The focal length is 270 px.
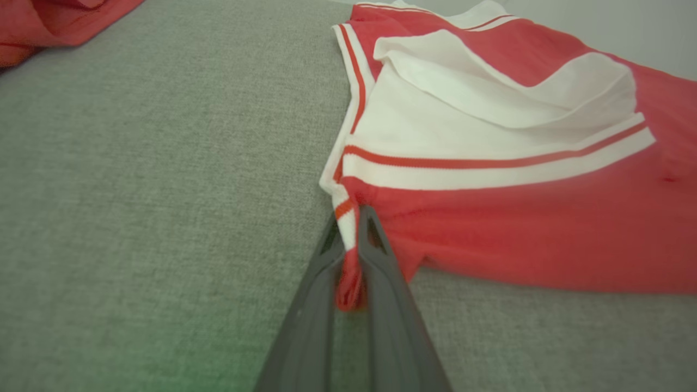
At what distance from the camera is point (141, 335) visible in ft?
0.26

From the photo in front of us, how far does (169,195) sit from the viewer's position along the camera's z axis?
0.10 m

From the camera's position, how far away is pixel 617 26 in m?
0.40

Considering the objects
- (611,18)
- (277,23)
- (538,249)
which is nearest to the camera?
(538,249)

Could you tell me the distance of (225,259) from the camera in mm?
92

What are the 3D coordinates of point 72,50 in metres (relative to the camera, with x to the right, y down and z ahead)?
(-0.162, -0.092, 0.143)

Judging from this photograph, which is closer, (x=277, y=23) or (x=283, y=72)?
(x=283, y=72)

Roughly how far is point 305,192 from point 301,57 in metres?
0.10

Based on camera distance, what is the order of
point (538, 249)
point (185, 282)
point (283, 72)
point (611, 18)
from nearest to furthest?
1. point (185, 282)
2. point (538, 249)
3. point (283, 72)
4. point (611, 18)

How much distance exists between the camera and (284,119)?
12.8 cm

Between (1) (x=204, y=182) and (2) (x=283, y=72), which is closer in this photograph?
(1) (x=204, y=182)

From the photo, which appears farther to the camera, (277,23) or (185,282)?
(277,23)

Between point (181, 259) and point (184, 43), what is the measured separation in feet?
0.47

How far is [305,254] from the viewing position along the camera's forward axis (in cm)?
9.6

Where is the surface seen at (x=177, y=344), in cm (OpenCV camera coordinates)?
(-5.3, 4.2, 7.8)

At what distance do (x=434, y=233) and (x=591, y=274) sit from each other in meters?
0.07

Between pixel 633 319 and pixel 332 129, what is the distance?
0.15m

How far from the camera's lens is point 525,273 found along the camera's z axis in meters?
0.10

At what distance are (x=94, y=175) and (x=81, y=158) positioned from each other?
0.01 metres

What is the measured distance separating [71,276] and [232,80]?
11.1cm

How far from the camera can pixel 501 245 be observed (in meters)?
0.11

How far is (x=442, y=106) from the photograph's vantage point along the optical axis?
146 mm

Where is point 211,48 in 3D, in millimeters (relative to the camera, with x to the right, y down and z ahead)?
(-84, -97, 156)
